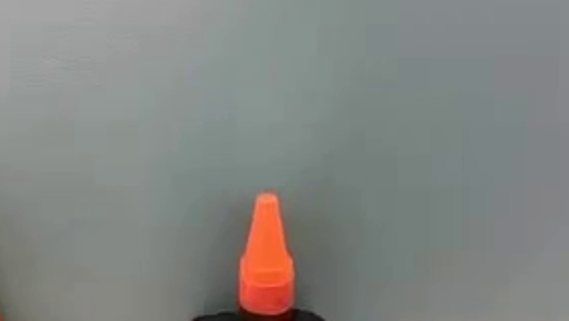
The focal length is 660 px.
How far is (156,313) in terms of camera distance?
4.08 inches

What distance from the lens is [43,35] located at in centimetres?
8.9

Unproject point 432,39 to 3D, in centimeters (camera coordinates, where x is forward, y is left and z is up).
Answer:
(9.6, -2.0, 1.6)

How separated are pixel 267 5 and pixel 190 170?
2.6cm

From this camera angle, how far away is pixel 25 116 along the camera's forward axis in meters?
0.092

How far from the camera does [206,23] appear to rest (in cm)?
9.2

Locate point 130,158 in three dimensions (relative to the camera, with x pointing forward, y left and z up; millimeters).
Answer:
(96, 23, 0)

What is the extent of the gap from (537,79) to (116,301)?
0.072 metres

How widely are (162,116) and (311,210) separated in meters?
0.027

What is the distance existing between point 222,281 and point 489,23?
0.054 metres

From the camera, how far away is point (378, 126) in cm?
9.8

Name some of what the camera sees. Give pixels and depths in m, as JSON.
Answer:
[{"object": "orange crayon", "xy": [263, 299], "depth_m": 0.096}]

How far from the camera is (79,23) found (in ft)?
0.294

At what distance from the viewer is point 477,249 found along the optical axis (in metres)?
0.106

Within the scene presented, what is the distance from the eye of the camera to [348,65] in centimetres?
9.5
